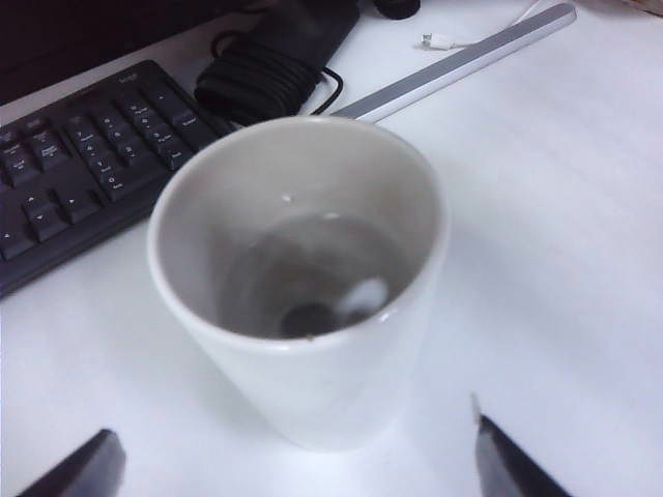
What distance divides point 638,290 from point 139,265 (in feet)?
0.906

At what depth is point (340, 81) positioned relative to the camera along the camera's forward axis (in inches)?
14.26

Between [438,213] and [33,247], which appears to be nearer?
[438,213]

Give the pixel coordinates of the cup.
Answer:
(299, 280)

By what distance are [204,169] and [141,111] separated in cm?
21.2

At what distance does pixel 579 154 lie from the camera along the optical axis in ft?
1.008

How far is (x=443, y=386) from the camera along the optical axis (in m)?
0.224

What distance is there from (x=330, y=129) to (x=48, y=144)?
0.246m

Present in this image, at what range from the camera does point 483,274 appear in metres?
0.259

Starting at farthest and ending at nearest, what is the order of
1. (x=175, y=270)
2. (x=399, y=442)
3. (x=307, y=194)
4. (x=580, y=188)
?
(x=580, y=188) > (x=399, y=442) > (x=307, y=194) > (x=175, y=270)

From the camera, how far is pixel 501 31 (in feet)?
1.264

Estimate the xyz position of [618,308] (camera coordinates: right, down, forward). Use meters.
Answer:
(0.142, 0.030, 0.242)

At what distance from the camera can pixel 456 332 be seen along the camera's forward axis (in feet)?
0.787

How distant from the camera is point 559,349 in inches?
9.08

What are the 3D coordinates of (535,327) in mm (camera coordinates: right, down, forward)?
(98, 39, 238)

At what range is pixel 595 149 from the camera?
1.013 feet

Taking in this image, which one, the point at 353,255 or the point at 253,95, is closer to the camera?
the point at 353,255

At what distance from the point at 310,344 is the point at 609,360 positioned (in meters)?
0.183
